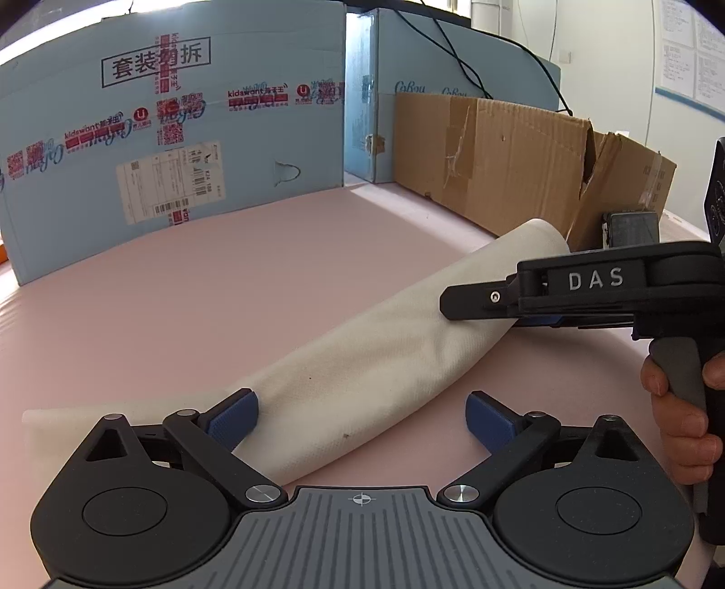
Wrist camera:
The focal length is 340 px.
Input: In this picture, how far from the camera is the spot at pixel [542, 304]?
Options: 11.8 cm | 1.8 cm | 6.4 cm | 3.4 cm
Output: 11.8 cm
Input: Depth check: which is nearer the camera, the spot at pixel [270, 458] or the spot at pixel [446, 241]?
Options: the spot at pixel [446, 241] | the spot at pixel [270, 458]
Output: the spot at pixel [270, 458]
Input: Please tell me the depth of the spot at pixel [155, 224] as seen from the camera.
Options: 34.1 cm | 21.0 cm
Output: 34.1 cm
